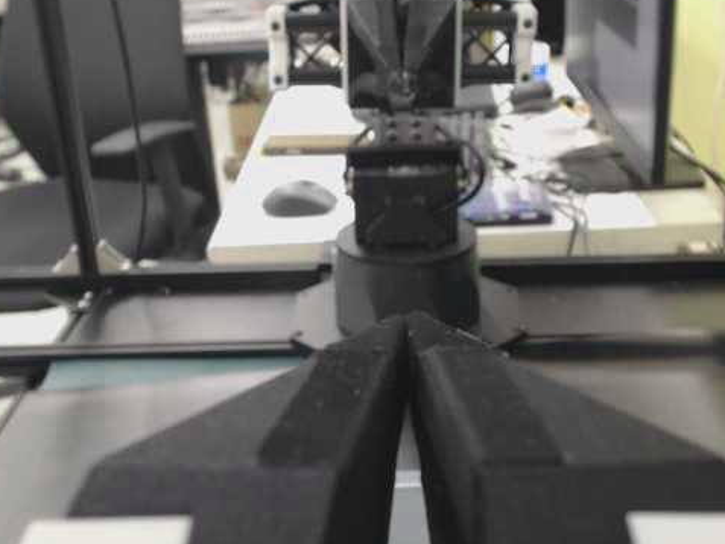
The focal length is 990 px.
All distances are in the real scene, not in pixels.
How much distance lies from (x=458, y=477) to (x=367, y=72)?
0.497 meters

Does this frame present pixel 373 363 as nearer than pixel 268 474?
No

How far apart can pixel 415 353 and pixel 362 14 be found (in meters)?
0.448

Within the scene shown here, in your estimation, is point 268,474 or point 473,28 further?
point 473,28

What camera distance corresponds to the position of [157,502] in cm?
8.0

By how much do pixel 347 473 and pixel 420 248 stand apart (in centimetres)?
64.3

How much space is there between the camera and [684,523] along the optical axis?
3.01 inches

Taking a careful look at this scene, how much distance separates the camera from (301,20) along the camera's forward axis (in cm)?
58.1

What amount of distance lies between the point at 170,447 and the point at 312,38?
1.715ft

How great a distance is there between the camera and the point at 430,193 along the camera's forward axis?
70.5 cm

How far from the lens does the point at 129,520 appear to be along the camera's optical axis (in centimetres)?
7.9

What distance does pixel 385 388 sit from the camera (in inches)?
4.57

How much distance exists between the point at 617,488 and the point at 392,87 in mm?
503

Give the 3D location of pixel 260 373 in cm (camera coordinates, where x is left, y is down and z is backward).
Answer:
(8.1, 8.1, -79.2)

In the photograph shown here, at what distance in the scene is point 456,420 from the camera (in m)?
0.099

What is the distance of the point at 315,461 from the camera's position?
0.087 metres

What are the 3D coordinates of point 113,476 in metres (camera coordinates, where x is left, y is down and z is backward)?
(0.021, 0.017, -0.083)

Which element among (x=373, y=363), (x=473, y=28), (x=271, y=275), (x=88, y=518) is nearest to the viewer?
(x=88, y=518)

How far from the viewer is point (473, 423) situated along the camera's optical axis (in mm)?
97

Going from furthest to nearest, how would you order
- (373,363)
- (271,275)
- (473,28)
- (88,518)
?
1. (271,275)
2. (473,28)
3. (373,363)
4. (88,518)

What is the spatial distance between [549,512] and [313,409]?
0.032 m

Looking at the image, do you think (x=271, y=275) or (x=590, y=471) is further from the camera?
(x=271, y=275)

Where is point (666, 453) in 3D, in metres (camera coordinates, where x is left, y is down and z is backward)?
(-0.027, 0.016, -0.086)
